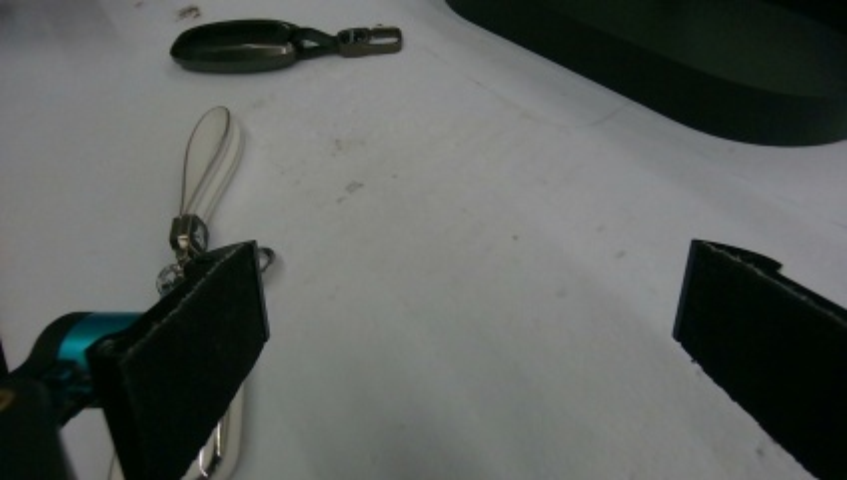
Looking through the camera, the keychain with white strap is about 22.8 cm away.
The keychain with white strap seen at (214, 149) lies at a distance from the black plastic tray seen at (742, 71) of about 28.9 cm.
